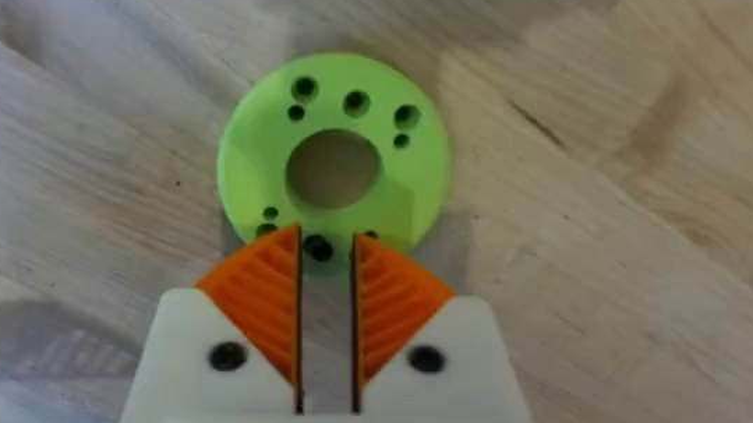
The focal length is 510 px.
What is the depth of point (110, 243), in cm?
21.9
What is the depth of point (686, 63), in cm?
19.9
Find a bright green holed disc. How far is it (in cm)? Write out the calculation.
Pixel: (333, 91)
Edge pixels: (234, 113), (439, 213)
Size in the image = √((439 − 234)² + (213 − 113)²) = 228 px
Real size ≈ 9.2 cm
Depth = focal length × real size / size in the image = 510 × 9.2 / 228 = 20.6 cm
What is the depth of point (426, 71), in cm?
19.7
